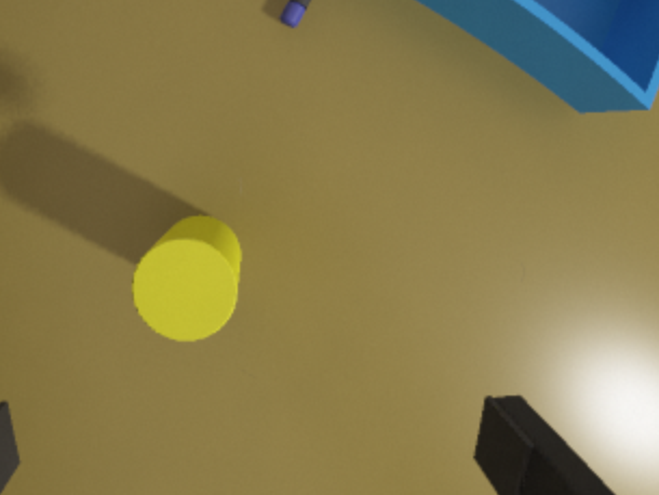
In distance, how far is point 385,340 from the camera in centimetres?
23.6

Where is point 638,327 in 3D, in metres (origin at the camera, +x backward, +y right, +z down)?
(-0.255, 0.163, 0.038)

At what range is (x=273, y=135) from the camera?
0.213 metres

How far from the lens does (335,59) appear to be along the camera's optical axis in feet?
0.694

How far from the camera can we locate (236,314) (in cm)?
22.4

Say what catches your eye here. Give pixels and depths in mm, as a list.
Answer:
- cylinder (189, 279): 162 mm

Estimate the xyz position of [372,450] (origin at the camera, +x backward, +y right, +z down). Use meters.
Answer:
(-0.245, 0.022, 0.095)

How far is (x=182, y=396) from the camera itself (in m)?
0.228

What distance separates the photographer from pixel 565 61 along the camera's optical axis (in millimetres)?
189

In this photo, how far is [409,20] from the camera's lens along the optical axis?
0.213 metres

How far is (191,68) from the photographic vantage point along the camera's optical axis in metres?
0.204
